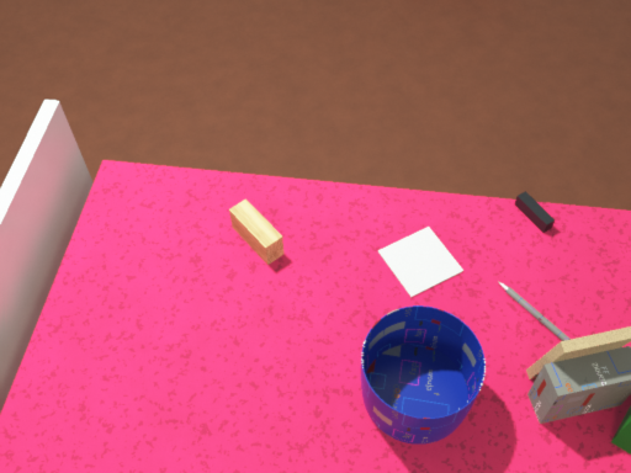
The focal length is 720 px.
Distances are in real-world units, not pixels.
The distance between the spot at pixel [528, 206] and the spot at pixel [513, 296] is 5.4 inches.
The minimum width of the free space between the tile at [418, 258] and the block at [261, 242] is 4.9 inches.
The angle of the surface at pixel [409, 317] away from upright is 1°.
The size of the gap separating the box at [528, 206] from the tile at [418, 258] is 4.9 inches.
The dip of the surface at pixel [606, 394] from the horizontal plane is 90°.
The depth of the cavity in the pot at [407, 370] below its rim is 3.4 inches.
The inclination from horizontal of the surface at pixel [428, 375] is 0°.
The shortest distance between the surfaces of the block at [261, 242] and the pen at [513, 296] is 11.0 inches.
